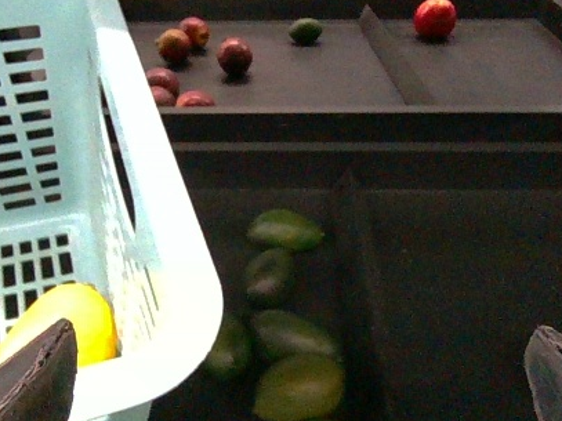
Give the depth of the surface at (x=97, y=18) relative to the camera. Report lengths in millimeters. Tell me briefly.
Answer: Along the camera's viewing axis, the surface at (x=97, y=18) is 297 millimeters out.
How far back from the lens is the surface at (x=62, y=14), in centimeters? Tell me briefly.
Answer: Relative to the camera, the surface at (x=62, y=14) sits at a depth of 33 centimeters.
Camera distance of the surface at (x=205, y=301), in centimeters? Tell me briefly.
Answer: The surface at (x=205, y=301) has a depth from the camera of 19 centimeters.
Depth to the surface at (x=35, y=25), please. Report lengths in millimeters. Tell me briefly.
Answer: Measured from the camera, the surface at (x=35, y=25) is 333 millimeters away.
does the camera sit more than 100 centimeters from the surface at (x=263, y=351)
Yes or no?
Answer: No.
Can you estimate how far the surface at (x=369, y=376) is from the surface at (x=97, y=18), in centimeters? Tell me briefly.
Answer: The surface at (x=97, y=18) and the surface at (x=369, y=376) are 40 centimeters apart.
